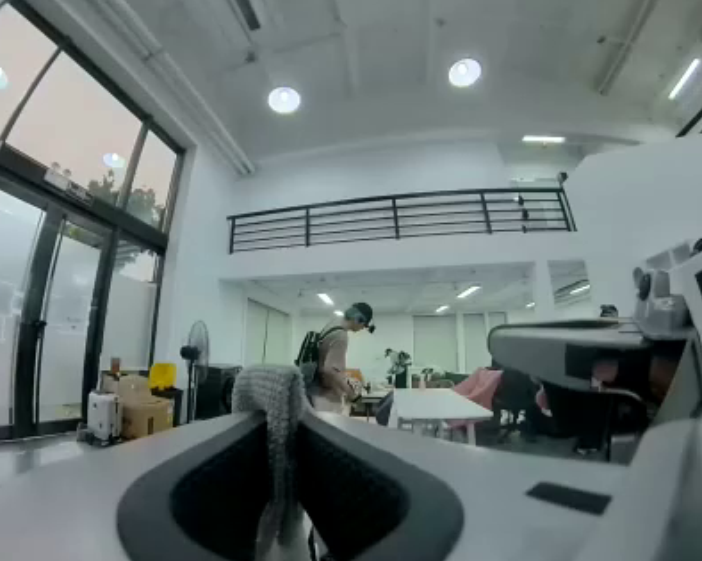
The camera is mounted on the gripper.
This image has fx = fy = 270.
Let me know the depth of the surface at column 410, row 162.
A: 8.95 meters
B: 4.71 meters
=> B
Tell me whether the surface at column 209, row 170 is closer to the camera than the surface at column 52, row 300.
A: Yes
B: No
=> B
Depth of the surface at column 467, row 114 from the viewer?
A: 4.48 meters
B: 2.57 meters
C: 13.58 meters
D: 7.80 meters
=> A
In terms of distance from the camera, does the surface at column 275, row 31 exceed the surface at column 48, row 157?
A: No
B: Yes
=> B
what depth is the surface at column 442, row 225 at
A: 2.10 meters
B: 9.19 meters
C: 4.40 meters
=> C
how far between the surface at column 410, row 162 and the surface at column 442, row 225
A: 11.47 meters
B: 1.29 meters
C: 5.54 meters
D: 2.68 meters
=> B
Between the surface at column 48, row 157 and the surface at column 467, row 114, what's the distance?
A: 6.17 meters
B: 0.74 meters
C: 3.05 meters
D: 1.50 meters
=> A
